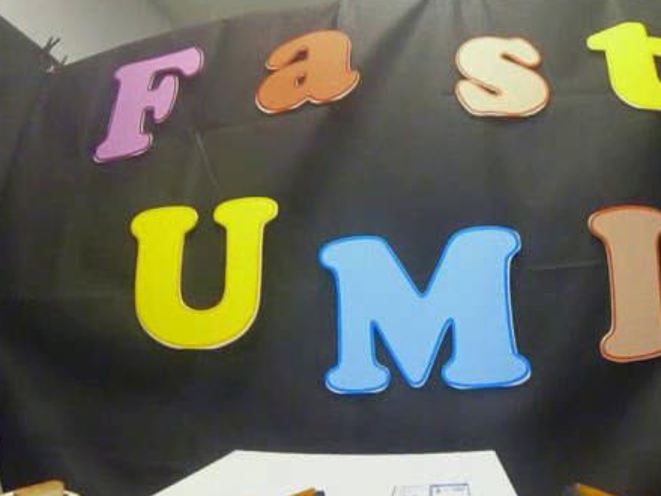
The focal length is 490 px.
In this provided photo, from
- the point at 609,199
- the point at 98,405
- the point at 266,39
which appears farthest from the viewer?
the point at 266,39

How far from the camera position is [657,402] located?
2.090 feet

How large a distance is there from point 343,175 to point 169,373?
1.735 feet

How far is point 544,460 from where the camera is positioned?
667mm

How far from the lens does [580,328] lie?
0.712m

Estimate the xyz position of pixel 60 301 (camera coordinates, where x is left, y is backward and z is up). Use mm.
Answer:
(592, -946, -108)

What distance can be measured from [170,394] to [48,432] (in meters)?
0.343

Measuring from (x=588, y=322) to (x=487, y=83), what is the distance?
555mm

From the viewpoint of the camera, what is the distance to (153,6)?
2.152 metres

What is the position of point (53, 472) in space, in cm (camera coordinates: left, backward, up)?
(64.3, -84.0, -51.0)

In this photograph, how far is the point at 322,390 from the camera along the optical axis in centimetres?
80.6

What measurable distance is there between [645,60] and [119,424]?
1.350 meters

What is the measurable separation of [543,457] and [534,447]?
26 millimetres

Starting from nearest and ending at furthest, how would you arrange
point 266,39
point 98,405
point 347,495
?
point 347,495 < point 98,405 < point 266,39

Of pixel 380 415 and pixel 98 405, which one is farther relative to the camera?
pixel 98 405

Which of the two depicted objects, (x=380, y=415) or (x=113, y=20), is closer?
(x=380, y=415)

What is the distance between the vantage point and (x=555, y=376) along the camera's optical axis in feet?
2.311

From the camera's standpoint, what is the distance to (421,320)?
2.595ft

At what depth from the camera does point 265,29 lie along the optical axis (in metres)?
1.085

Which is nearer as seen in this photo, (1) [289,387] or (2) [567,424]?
(2) [567,424]

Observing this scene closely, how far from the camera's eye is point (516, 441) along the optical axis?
692 mm

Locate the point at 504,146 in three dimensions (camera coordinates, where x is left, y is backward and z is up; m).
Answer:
(-0.303, -0.836, 0.217)

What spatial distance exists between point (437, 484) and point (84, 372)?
0.757m
